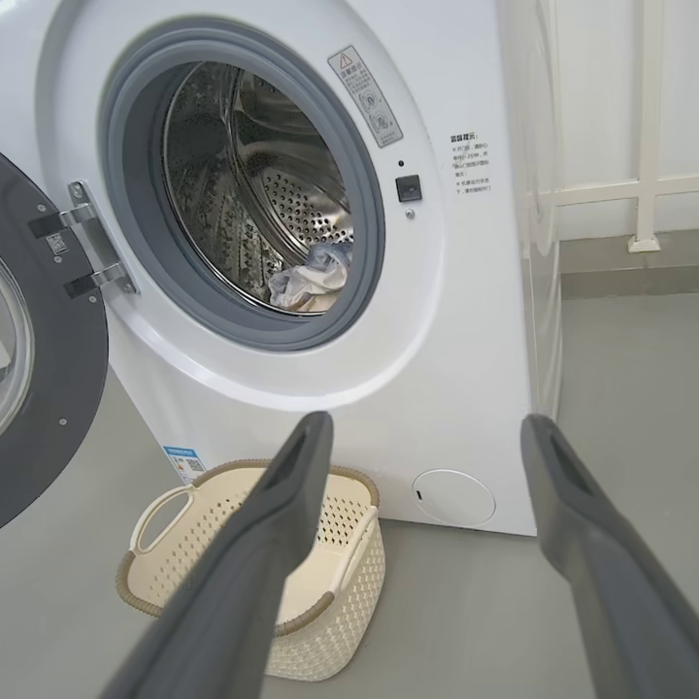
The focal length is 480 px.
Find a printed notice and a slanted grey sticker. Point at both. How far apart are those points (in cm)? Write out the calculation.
Printed notice: at (471, 149), depth ≈ 36.6 cm
Slanted grey sticker: at (349, 69), depth ≈ 37.6 cm
Offset in the image plane ≈ 11.7 cm
Depth offset = 37.6 - 36.6 = 1.0 cm
Distance = sqrt(offset in the image plane^2 + depth offset^2) = sqrt(11.7^2 + 1.0^2) = 11.7 cm
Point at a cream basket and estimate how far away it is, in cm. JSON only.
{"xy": [332, 588], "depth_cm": 42.6}
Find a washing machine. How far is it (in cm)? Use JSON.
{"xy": [238, 147], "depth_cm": 74.0}
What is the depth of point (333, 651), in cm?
45.3
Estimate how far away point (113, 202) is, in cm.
51.5
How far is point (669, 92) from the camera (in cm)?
96.4
